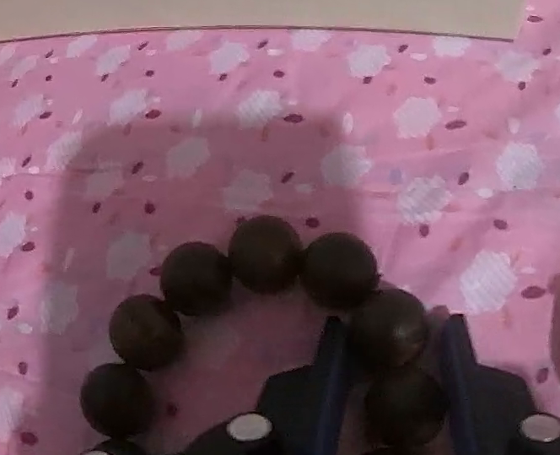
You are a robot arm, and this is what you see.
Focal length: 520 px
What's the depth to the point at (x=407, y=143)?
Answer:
15.3 cm.
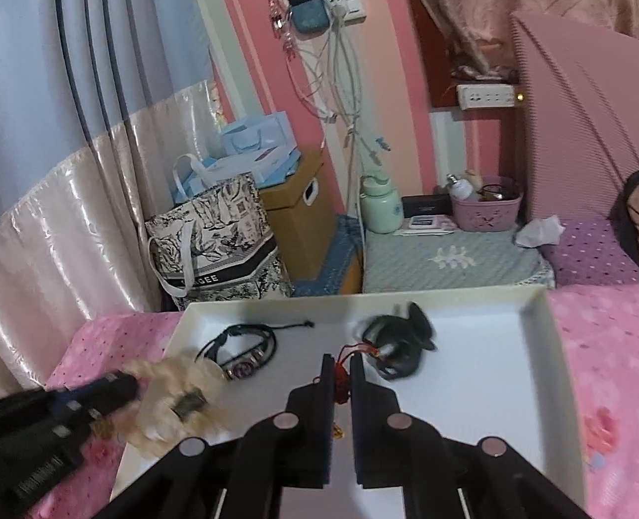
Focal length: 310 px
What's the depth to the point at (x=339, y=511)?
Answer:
14.6 cm.
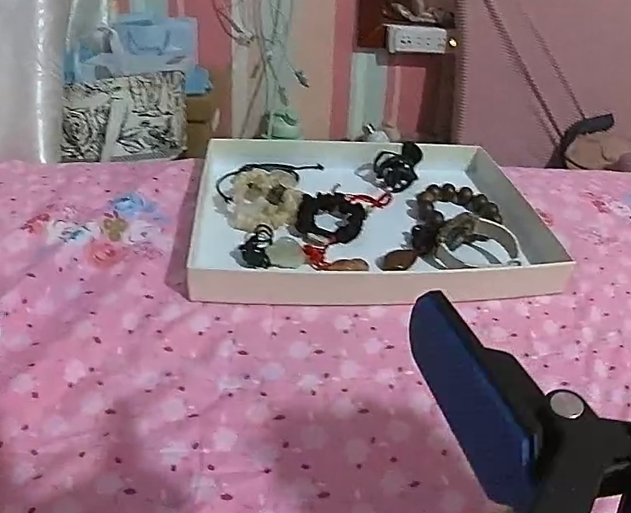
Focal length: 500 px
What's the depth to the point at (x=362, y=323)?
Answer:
37.8 cm.
